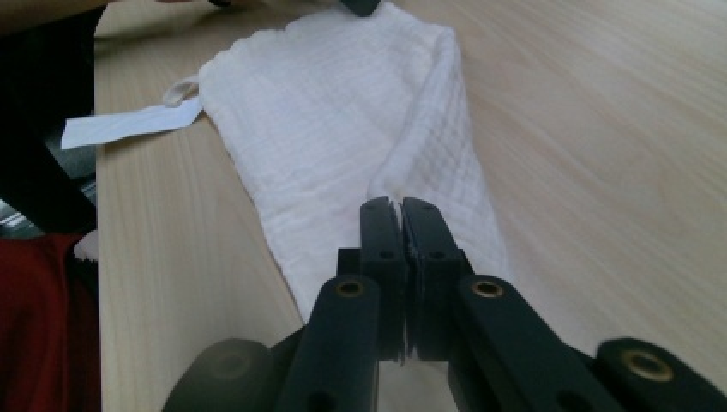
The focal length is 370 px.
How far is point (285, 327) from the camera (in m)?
0.154
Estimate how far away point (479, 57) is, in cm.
22.6
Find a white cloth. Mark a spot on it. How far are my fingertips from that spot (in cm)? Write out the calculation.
Where the fingertips would meet: pixel (392, 227), depth ≈ 11.2 cm
White cloth: pixel (331, 95), depth ≈ 22.9 cm
Ahead = object depth - fingertip depth = 22.9 - 11.2 = 11.7 cm
Right of the fingertips ≈ -2.8 cm
Down from the fingertips ≈ -7.4 cm
Straight-line distance = √(ahead² + right² + down²) = √(11.7² + (-2.8)² + (-7.4)²) = 14.1 cm
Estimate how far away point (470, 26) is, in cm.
24.5
